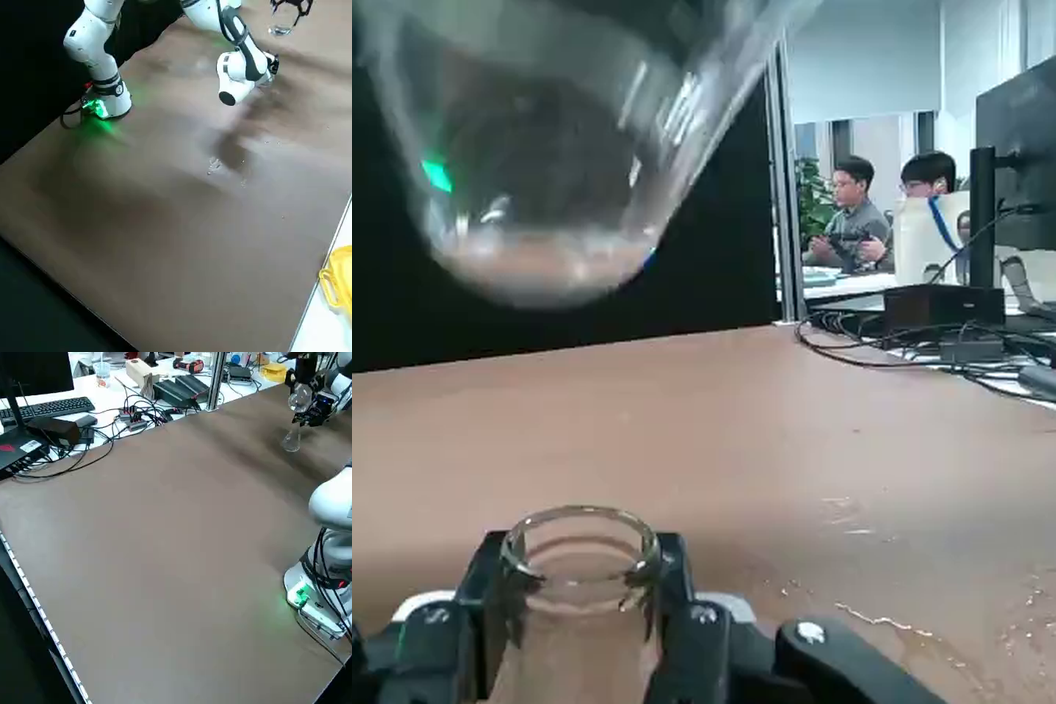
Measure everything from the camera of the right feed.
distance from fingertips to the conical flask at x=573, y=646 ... 3.2 centimetres
